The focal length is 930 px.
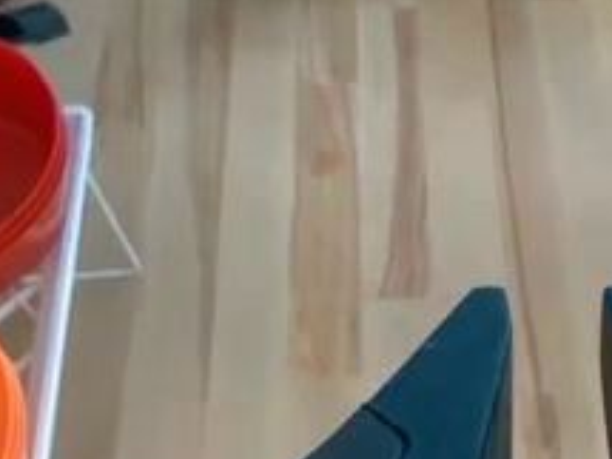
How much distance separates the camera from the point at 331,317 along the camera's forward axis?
56.7 cm

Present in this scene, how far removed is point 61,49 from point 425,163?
0.877ft

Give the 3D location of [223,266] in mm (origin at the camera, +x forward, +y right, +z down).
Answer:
(590, -47, 22)

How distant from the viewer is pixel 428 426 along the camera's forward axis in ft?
0.241

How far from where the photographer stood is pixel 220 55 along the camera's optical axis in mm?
674

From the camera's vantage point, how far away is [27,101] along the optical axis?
0.432 meters

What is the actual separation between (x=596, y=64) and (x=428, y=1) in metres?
0.135

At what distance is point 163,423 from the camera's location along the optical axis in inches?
21.40

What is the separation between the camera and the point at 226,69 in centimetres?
66.6

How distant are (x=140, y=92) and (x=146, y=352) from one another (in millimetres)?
190

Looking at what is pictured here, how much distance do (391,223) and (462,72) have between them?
0.441ft

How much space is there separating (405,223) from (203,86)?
0.574 ft

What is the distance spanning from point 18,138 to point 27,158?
13mm

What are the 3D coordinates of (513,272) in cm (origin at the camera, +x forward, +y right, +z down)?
(57.3, 13.1, 2.7)

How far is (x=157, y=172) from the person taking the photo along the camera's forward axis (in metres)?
0.627

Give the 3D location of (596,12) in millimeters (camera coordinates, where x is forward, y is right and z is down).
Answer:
(675, 220, -165)

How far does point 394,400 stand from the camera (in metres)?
0.079

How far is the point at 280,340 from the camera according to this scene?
1.845 ft
